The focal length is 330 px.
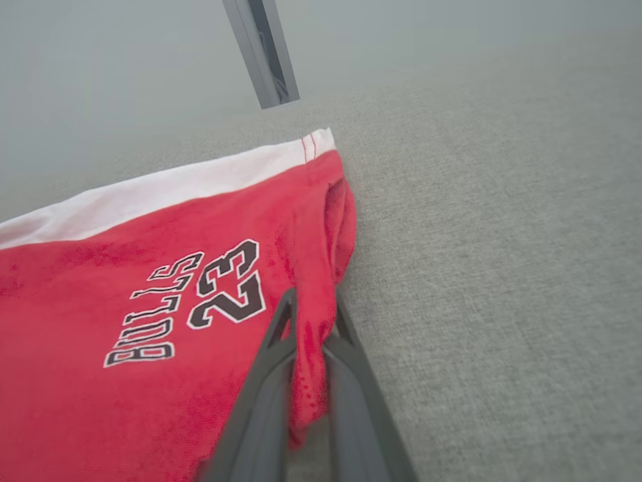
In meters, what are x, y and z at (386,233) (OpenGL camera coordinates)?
(0.028, 0.003, -0.145)

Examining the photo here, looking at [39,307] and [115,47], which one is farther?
[115,47]

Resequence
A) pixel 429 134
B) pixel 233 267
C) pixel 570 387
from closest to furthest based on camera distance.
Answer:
pixel 570 387, pixel 233 267, pixel 429 134

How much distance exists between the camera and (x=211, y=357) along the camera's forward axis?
10.3 cm

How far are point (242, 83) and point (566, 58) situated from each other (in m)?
0.471

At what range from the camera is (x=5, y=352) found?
12.3cm

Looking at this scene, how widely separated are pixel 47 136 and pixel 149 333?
0.681 metres

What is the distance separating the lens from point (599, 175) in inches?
5.80

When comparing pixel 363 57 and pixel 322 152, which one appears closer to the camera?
pixel 322 152

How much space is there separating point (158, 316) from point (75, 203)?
10.4 centimetres

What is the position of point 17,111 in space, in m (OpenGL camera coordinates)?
(-0.528, 0.227, -0.551)

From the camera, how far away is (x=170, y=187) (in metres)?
0.176

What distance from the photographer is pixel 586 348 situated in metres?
0.096

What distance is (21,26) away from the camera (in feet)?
1.564

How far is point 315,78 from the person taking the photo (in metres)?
0.590

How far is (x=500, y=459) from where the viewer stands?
8.0 centimetres

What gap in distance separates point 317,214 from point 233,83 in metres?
0.541

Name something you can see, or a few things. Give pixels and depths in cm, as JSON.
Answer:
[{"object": "red fabric", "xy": [79, 302], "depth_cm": 13.8}]
